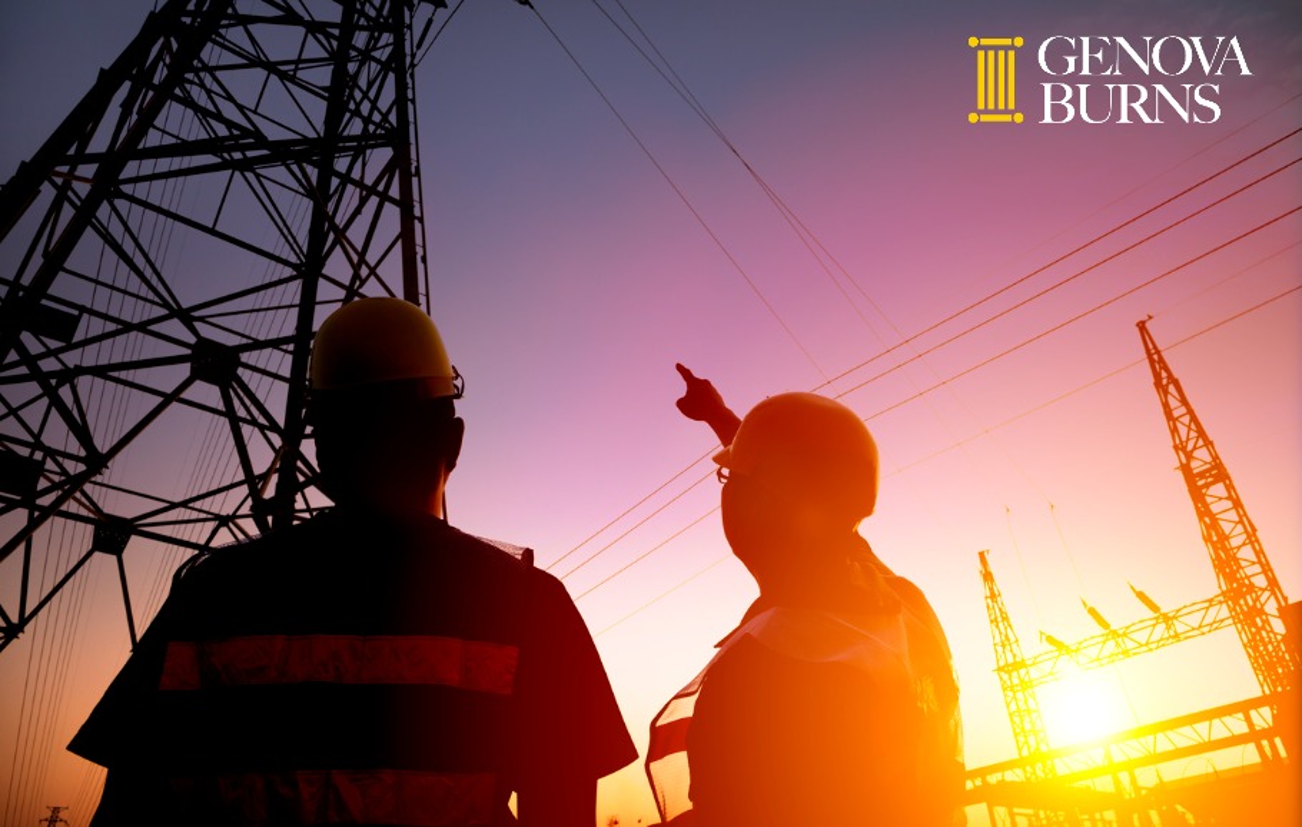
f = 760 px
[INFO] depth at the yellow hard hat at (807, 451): 125.7 cm
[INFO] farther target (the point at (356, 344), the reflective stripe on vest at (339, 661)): the point at (356, 344)
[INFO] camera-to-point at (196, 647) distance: 93.9 cm
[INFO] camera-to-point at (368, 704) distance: 92.0 cm
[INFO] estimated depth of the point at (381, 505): 105.6 cm
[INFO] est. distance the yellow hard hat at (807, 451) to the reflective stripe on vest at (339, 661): 75.8 cm
